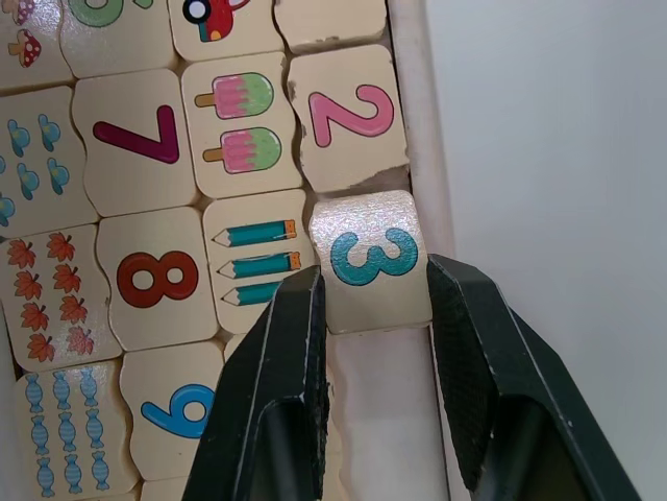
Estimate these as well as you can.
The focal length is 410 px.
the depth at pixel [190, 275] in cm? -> 11
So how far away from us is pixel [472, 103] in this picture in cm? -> 11
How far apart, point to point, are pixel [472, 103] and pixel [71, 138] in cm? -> 10
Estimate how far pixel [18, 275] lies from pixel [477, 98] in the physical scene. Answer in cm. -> 13
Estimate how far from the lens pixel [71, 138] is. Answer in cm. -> 10
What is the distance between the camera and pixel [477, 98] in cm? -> 11
